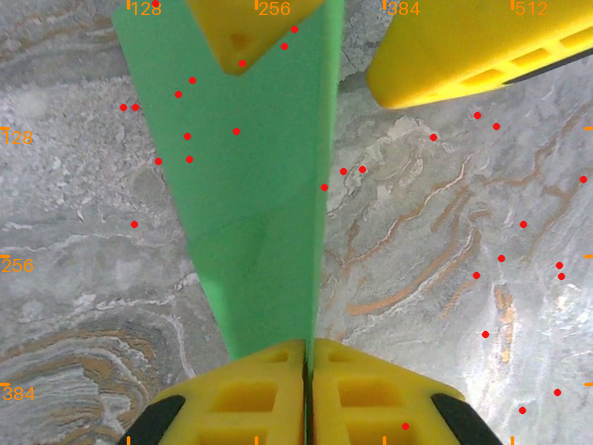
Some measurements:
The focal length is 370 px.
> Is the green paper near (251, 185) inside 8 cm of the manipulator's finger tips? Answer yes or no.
Yes.
